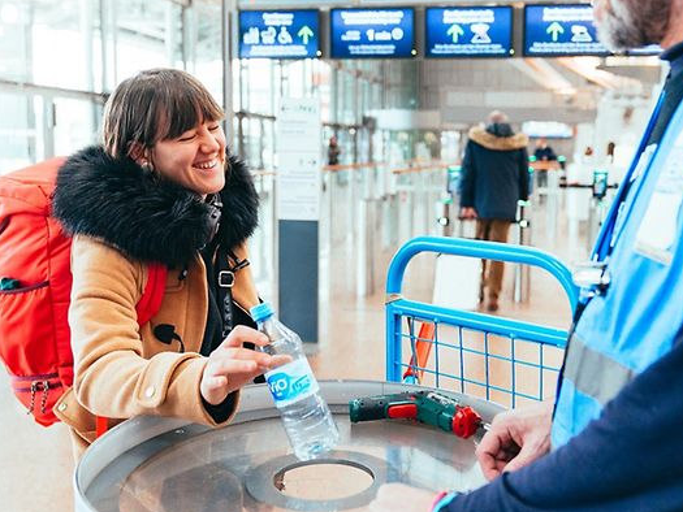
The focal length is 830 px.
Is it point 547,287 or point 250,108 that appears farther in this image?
point 250,108

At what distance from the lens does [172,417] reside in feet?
5.01

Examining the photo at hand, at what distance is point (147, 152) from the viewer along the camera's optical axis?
1674mm

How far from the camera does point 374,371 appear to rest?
486 centimetres

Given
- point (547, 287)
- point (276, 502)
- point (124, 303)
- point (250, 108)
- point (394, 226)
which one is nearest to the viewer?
point (276, 502)

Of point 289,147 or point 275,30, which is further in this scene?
point 275,30

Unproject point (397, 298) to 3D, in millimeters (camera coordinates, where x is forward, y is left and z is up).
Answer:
(2437, -165, -124)

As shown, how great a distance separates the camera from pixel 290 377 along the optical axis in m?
1.30

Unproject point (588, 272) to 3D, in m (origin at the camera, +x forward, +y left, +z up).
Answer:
(0.91, -0.28, -0.02)

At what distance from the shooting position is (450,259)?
3026 millimetres

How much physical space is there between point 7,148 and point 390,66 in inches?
752

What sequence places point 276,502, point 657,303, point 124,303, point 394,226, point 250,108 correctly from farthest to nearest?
1. point 250,108
2. point 394,226
3. point 124,303
4. point 276,502
5. point 657,303

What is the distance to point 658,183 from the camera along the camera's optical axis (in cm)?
83

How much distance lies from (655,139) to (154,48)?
42.3 feet

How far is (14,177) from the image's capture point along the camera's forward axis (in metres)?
1.77

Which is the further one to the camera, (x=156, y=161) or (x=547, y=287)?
(x=547, y=287)

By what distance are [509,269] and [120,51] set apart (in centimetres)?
708

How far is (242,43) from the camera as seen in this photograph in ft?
20.7

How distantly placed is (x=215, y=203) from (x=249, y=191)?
0.12 metres

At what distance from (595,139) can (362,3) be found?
14.0m

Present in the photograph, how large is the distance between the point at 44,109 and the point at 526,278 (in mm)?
6370

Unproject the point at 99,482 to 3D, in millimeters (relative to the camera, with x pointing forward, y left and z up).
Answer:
(1375, 392, -368)

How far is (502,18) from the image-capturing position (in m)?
7.16
